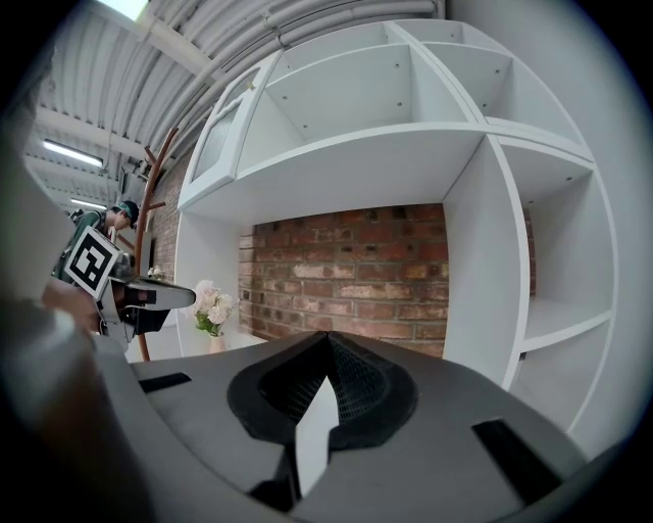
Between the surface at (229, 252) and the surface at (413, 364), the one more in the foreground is the surface at (413, 364).
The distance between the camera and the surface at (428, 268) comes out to 39.4 cm.
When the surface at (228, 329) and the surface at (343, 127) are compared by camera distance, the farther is the surface at (228, 329).
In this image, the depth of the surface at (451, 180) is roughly 22.8 cm.
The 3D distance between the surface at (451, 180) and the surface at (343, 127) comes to 40.5 cm.
